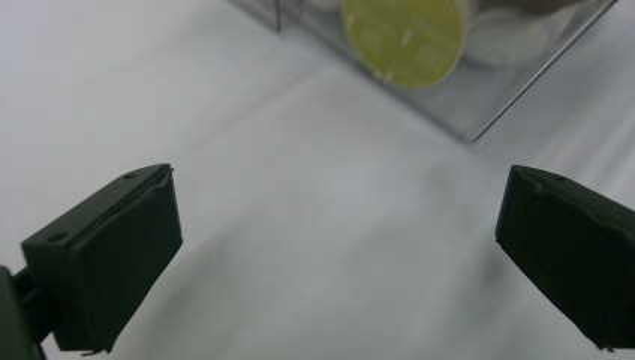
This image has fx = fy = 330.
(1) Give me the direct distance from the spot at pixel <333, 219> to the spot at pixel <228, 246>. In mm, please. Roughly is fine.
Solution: 38
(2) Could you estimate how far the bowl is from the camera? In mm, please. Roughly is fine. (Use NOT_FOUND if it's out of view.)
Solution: NOT_FOUND
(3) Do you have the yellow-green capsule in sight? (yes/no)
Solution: Yes.
